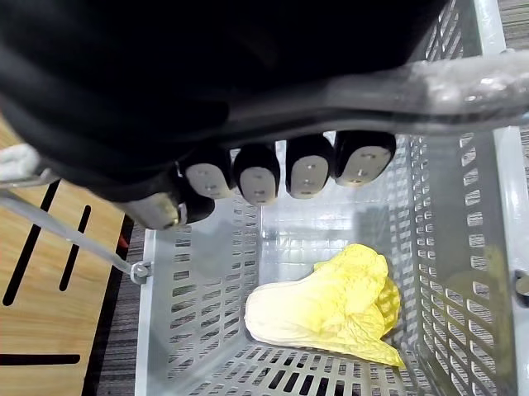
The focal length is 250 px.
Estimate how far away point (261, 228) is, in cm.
35.9
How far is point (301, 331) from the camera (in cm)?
28.7
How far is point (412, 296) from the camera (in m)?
0.278
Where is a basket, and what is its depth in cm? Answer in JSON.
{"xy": [443, 214], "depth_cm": 18.6}
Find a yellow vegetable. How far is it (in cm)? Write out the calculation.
Pixel: (339, 309)
Opposite edges: (322, 348), (339, 253)
Size in the image = √((339 - 322)² + (348 - 253)²) = 97 px
Real size ≈ 11.1 cm
Distance = focal length · real size / size in the image = 250 · 11.1 / 97 = 28.6 cm
